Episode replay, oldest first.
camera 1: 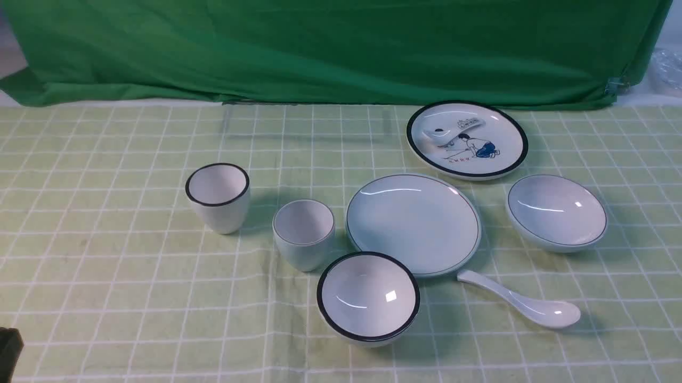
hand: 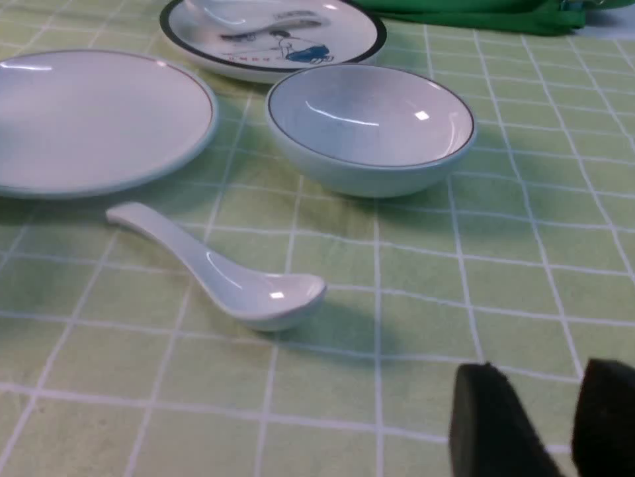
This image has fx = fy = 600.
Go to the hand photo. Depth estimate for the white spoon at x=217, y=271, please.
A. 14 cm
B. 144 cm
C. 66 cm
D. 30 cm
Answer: D.
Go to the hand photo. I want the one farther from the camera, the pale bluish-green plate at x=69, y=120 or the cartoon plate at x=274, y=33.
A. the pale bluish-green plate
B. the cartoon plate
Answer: B.
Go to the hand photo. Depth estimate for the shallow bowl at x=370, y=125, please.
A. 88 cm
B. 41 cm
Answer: B.
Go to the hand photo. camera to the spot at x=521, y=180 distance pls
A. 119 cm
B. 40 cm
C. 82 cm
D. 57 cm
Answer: B.
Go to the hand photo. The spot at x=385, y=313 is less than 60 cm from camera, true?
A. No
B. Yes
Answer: B.
